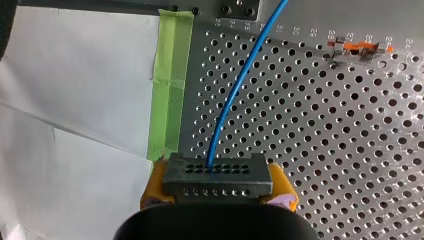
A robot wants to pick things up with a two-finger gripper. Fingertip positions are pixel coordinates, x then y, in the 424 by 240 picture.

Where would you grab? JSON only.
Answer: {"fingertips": [[349, 65], [358, 33]]}

